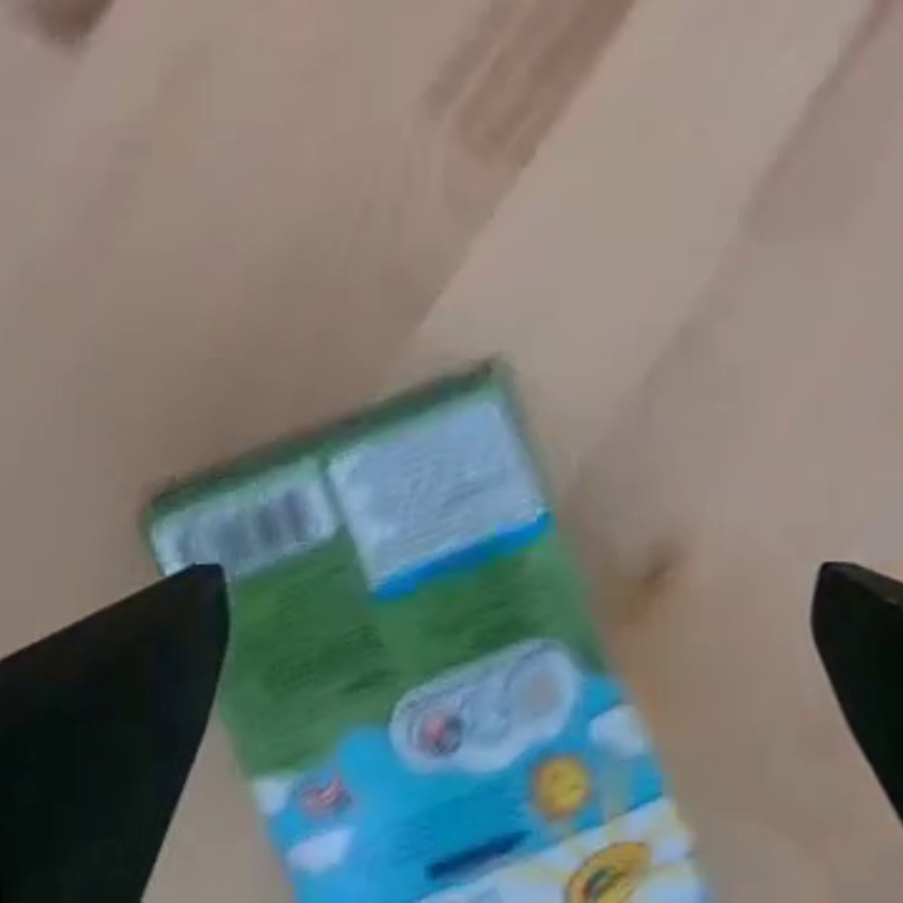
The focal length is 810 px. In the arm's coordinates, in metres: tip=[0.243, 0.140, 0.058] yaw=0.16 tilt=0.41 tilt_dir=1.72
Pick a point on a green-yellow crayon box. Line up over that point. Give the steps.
Green-yellow crayon box: pixel (397, 625)
Where the gripper would land: (496, 568)
Error right in the picture: about -0.017 m
Error up in the picture: about -0.010 m
Picture right, in the arm's axes = (cos(yaw), sin(yaw)) = (cos(0.16), sin(0.16)) = (0.987, 0.159)
Picture up, in the arm's axes = (-sin(yaw), cos(yaw)) = (-0.159, 0.987)
Move = error right * picture right + error up * picture up = -0.017 * (0.987, 0.159) + (-0.010) * (-0.159, 0.987) = (-0.015, -0.013) m
New position = tip + move = (0.243, 0.140) + (-0.015, -0.013) = (0.228, 0.127) m
Distance to move = sqrt((-0.015)^2 + (-0.013)^2) = 0.01985 m
Already lined up (within 0.02 m)? 0.01985 < 0.02, so yes
